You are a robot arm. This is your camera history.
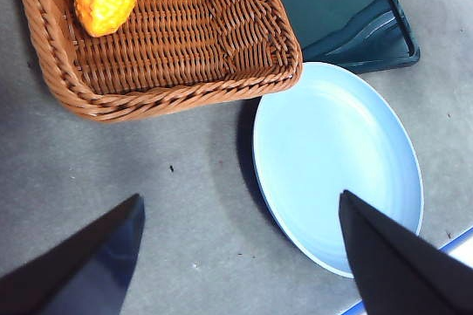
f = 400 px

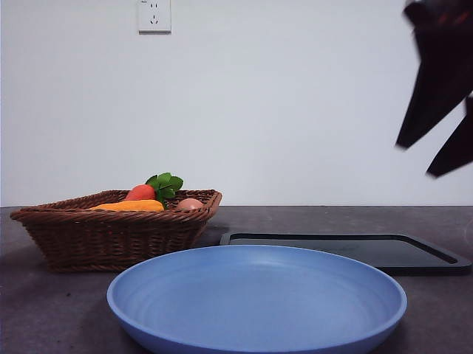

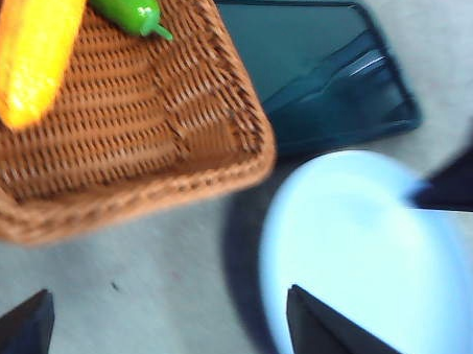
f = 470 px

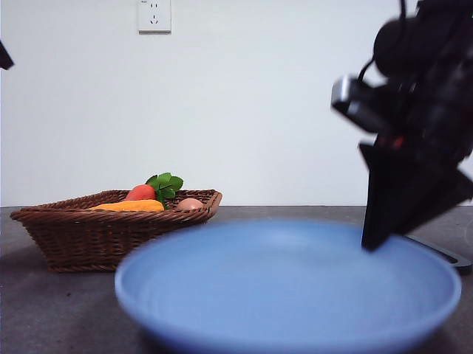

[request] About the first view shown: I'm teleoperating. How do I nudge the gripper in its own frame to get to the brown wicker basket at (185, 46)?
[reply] left by 0.051 metres, up by 0.000 metres and forward by 0.237 metres
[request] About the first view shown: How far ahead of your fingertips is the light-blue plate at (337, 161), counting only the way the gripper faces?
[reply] 0.249 metres
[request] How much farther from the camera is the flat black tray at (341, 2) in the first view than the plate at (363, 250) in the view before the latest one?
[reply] 0.100 metres
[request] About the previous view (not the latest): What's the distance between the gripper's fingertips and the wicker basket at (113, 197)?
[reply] 0.130 metres
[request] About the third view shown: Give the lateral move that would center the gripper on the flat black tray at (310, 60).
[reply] right by 0.134 metres
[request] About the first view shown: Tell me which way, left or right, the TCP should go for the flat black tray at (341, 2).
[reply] right
